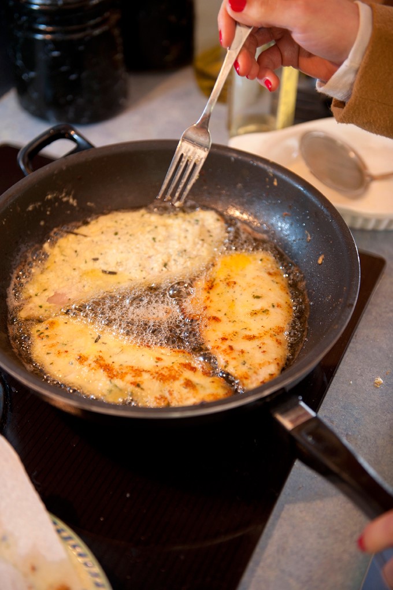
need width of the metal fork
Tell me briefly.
The metal fork: about 2.2cm.
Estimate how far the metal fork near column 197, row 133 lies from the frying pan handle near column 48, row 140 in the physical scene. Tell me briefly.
Approximately 13.6cm.
